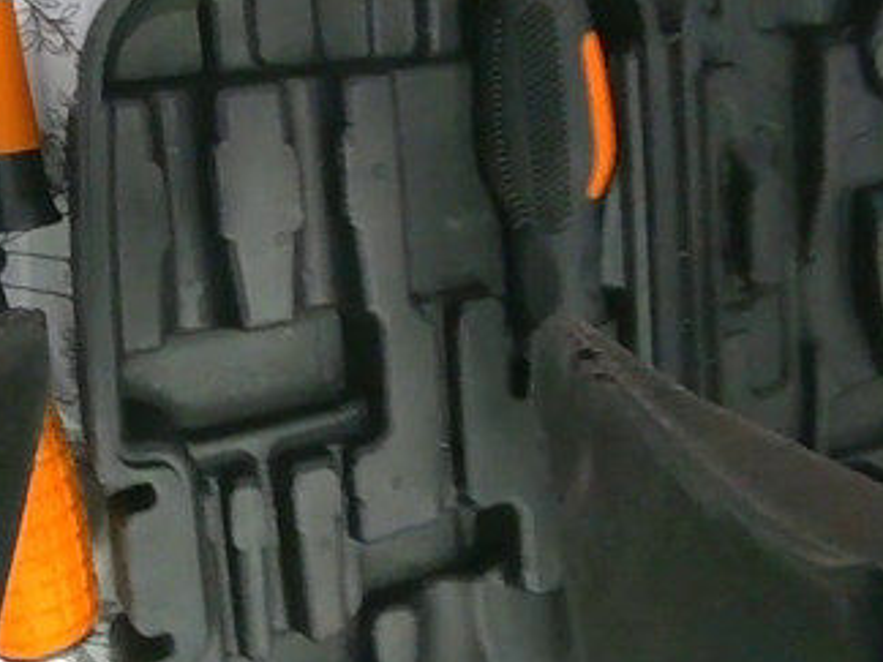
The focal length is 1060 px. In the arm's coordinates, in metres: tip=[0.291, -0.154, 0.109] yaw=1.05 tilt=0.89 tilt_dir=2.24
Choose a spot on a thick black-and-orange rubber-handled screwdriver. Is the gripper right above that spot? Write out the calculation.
Thick black-and-orange rubber-handled screwdriver: pixel (543, 104)
Where the gripper would land: (139, 272)
Error right in the picture ≈ 0.093 m
Error up in the picture ≈ 0.035 m
Picture right, in the arm's axes = (cos(yaw), sin(yaw)) = (cos(1.05), sin(1.05)) = (0.498, 0.867)
Picture up, in the arm's axes = (-sin(yaw), cos(yaw)) = (-0.867, 0.498)
Move = error right * picture right + error up * picture up = 0.093 * (0.498, 0.867) + 0.035 * (-0.867, 0.498) = (0.016, 0.098) m
Target = tip + move = (0.291, -0.154) + (0.016, 0.098) = (0.307, -0.056) m
Distance to move = sqrt(0.016^2 + 0.098^2) = 0.099 m
Lined up (within 0.02 m)? 0.099 >= 0.02, so no
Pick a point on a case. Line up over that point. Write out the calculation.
Case: pixel (344, 638)
Where the gripper would land: (139, 272)
Error right in the picture ≈ 0.055 m
Error up in the picture ≈ -0.094 m
Picture right, in the arm's axes = (cos(yaw), sin(yaw)) = (cos(1.05), sin(1.05)) = (0.498, 0.867)
Picture up, in the arm's axes = (-sin(yaw), cos(yaw)) = (-0.867, 0.498)
Move = error right * picture right + error up * picture up = 0.055 * (0.498, 0.867) + (-0.094) * (-0.867, 0.498) = (0.109, 0.001) m
Target = tip + move = (0.291, -0.154) + (0.109, 0.001) = (0.400, -0.153) m
Distance to move = sqrt(0.109^2 + 0.001^2) = 0.109 m
Already lined up (within 0.02 m)? 0.109 >= 0.02, so no
